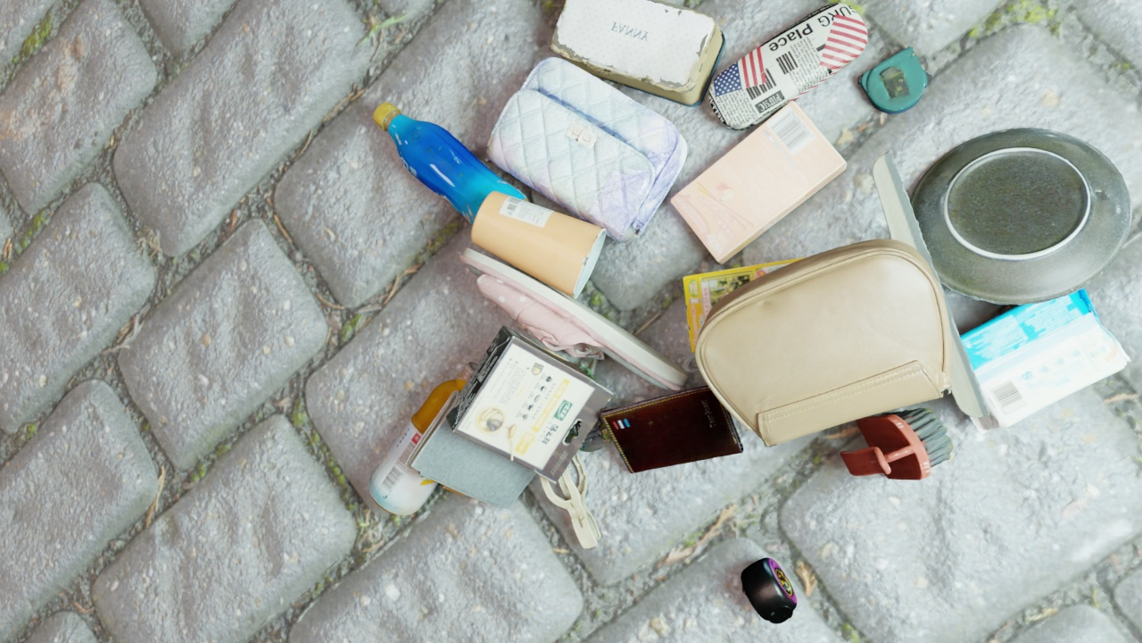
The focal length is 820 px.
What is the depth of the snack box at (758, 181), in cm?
83.0
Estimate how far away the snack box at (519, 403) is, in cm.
83.0
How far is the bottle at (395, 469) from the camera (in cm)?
91.7
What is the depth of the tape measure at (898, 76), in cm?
79.1
